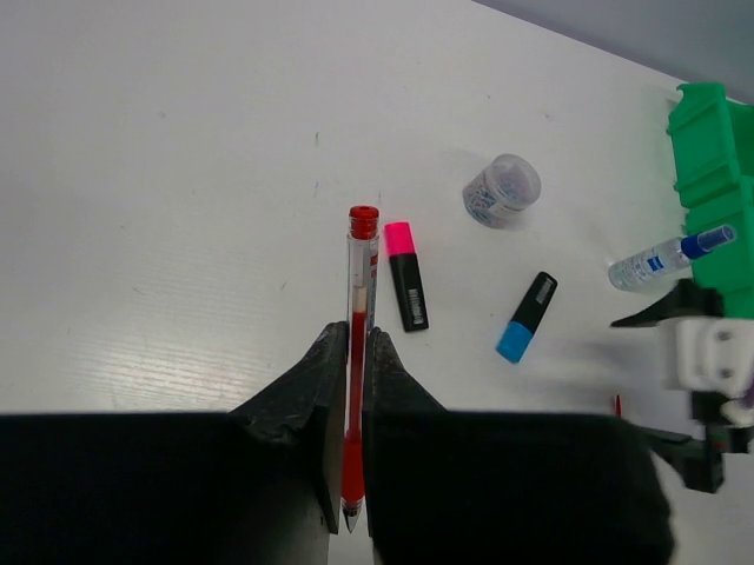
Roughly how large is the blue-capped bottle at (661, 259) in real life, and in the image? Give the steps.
True size ≈ 12.8 cm
Opposite edges: (610, 282), (733, 229)
Size in the image = √((733 − 610)² + (282 − 229)²) = 134 px
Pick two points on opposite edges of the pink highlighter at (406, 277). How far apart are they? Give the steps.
True size ≈ 10.2 cm
Opposite edges: (395, 223), (417, 329)
Size in the image = √((417 − 395)² + (329 − 223)²) = 108 px
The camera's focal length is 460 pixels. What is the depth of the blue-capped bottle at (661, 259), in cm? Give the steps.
Depth = focal length × true size / size in the image = 460 × 12.8 / 134 = 43.9 cm
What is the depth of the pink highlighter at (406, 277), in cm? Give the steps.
Depth = focal length × true size / size in the image = 460 × 10.2 / 108 = 43.4 cm
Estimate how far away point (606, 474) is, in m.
0.031
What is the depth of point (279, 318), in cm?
39.7
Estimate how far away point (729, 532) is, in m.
0.472
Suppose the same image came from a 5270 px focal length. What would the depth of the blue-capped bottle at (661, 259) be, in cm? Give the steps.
Depth = focal length × true size / size in the image = 5270 × 12.8 / 134 = 503.4 cm
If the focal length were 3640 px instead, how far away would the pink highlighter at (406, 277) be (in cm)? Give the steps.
Depth = focal length × true size / size in the image = 3640 × 10.2 / 108 = 343.8 cm
